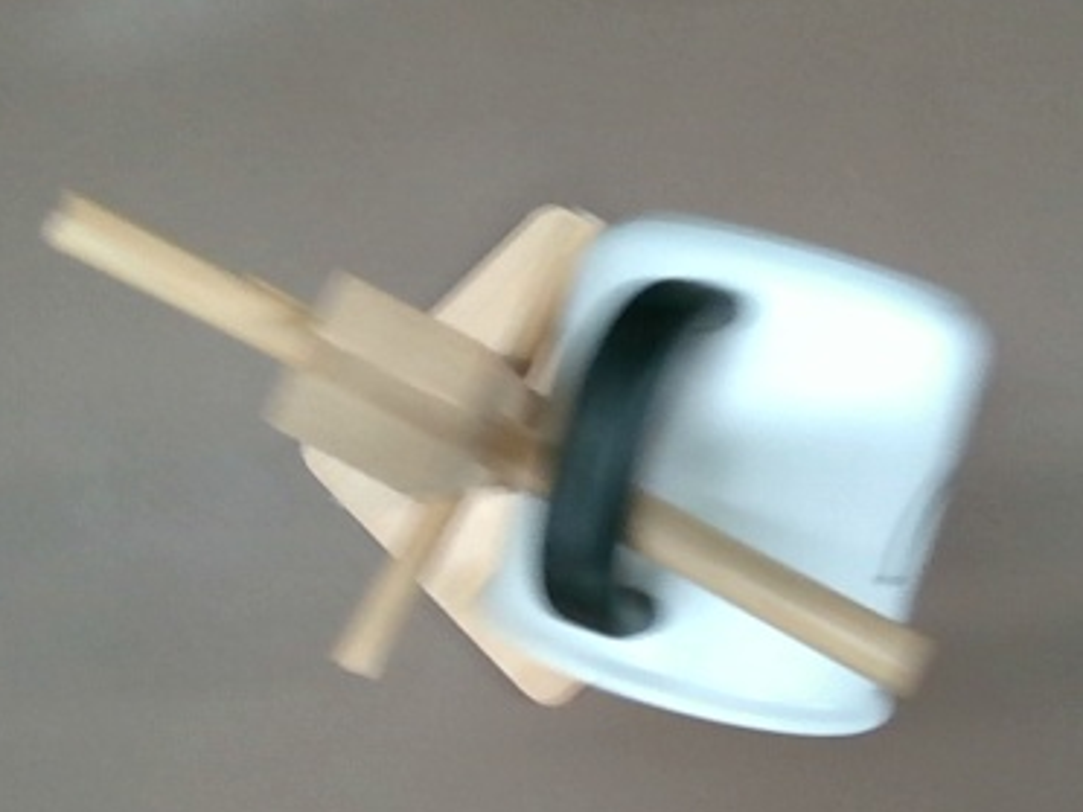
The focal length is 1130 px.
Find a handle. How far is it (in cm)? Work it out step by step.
Location: (595, 472)
Edges: (581, 625), (672, 282)
Size in the image = √((672 − 581)² + (625 − 282)²) = 355 px
Physical size ≈ 5.8 cm
Depth = focal length × physical size ÷ size in the image = 1130 × 5.8 ÷ 355 = 18.5 cm
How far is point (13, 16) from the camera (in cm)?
49.9
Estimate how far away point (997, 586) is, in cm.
50.5
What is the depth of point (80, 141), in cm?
49.9
